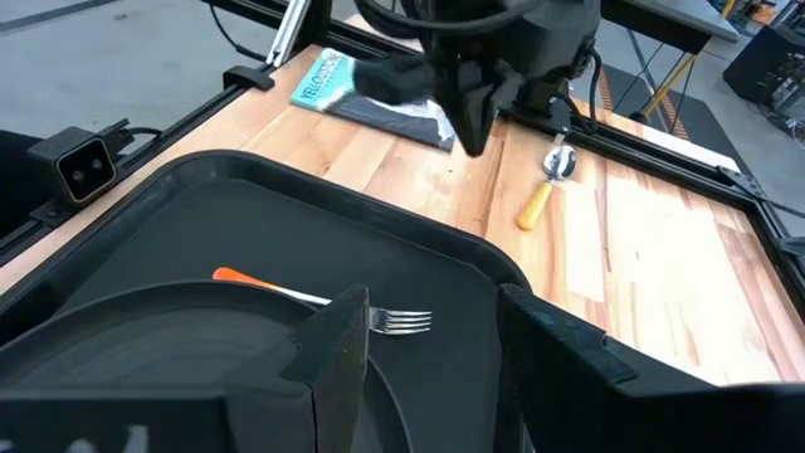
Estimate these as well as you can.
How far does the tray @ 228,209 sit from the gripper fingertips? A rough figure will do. 31 cm
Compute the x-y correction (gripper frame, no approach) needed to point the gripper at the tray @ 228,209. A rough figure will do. left by 17 cm, down by 6 cm
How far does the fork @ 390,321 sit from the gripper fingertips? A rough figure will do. 23 cm
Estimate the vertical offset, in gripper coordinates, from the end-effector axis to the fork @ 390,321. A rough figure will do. down by 13 cm
